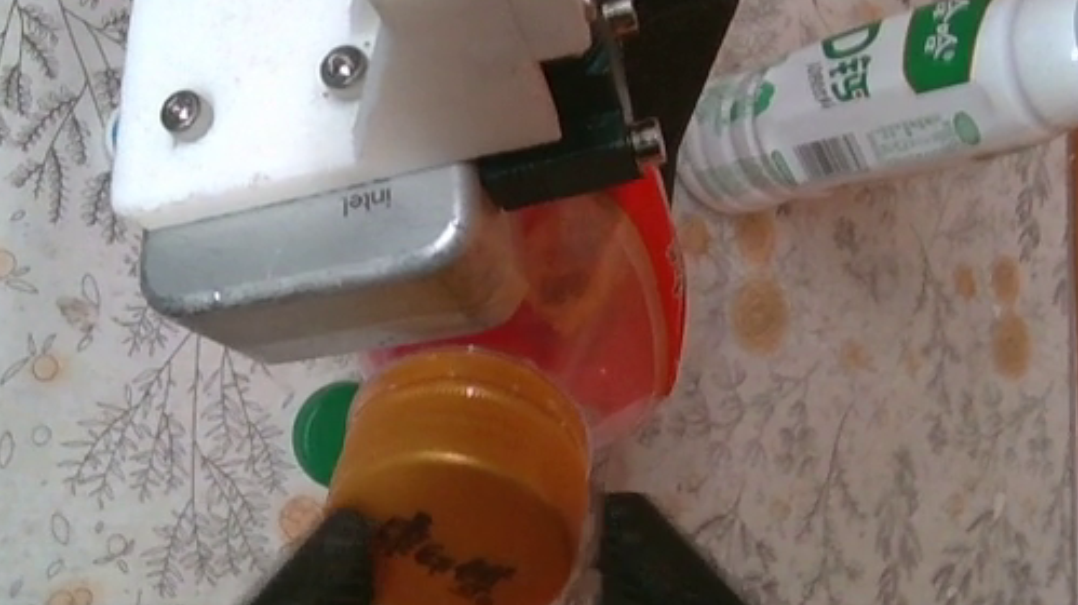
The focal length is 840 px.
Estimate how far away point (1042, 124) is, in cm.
26.6
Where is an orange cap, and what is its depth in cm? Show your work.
Pixel: (463, 454)
Endpoints: (343, 456), (584, 524)
Size in pixels = √((584 − 343)² + (524 − 456)²) = 250 px
Real size ≈ 2.9 cm
Depth = focal length × real size ÷ size in pixels = 840 × 2.9 ÷ 250 = 9.7 cm
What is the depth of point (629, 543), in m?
0.085
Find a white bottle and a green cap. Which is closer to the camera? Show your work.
White bottle: at (988, 74), depth ≈ 26.6 cm
Green cap: at (320, 426), depth ≈ 31.1 cm
Comparison: 26.6 < 31.1
Closer to the camera: white bottle
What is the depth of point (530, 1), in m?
0.067
